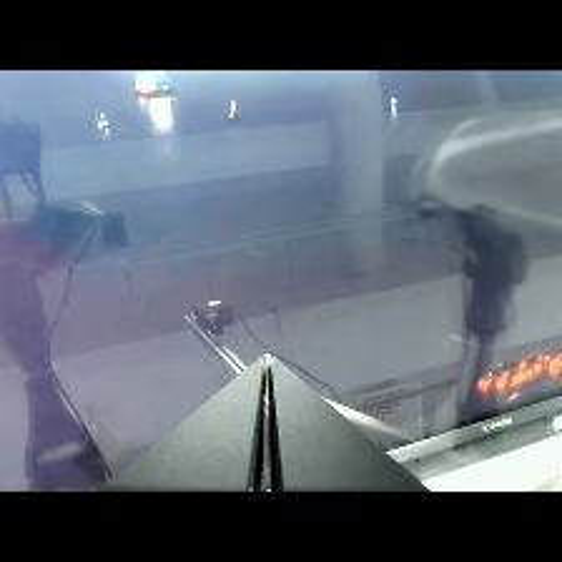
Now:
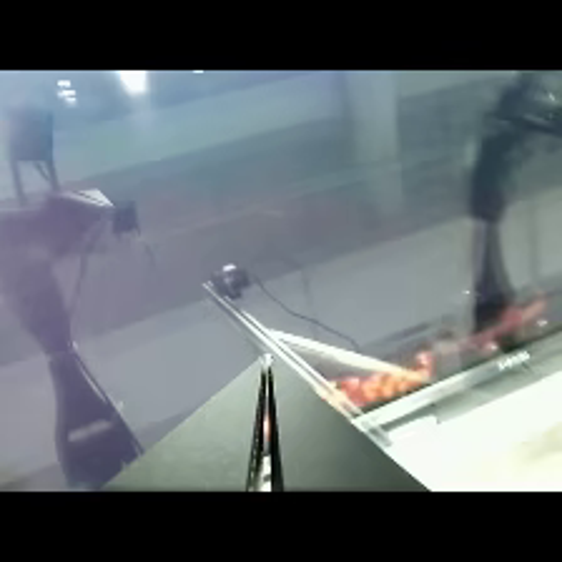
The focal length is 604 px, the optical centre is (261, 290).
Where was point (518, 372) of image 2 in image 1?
[500, 435]
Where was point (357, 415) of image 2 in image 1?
hidden
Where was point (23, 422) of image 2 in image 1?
out of view
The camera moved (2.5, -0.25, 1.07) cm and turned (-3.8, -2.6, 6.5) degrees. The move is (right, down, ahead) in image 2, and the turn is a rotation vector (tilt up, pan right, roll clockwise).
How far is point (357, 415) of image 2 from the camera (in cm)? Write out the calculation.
In image 1: hidden, so can't triangulate
Depth by eye ≈ 43.1 cm
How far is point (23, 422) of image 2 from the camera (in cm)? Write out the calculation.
In image 1: out of view, so can't triangulate
Depth by eye ≈ 34.8 cm
